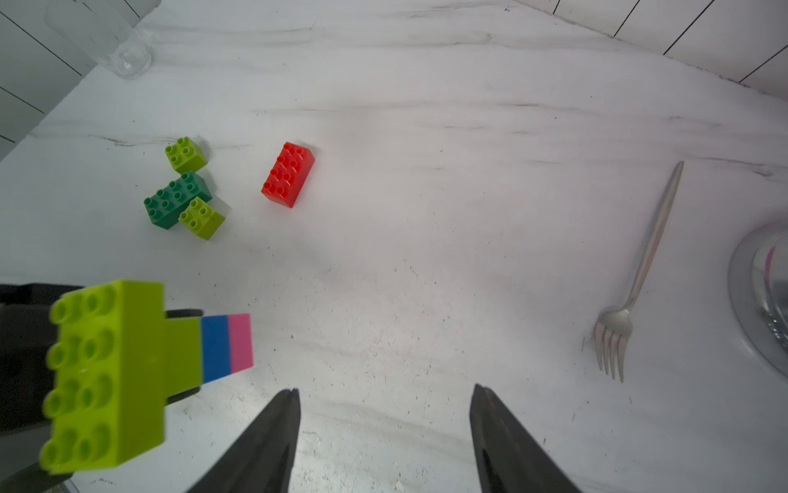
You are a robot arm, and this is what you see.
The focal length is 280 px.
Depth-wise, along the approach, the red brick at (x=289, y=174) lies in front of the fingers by 242mm.
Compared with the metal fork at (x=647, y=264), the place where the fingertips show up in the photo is lower.
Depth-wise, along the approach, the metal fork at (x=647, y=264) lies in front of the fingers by 168mm.
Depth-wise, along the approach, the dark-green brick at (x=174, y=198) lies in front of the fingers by 238mm.
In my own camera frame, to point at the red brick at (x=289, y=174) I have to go up.
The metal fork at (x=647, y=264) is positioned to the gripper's right.
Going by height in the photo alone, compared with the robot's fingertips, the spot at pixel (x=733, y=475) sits lower.
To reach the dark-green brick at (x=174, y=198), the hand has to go left.
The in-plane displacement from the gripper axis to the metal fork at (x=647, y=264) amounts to 251mm to the right and 44mm down.
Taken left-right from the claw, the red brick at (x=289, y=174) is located 107mm to the left.
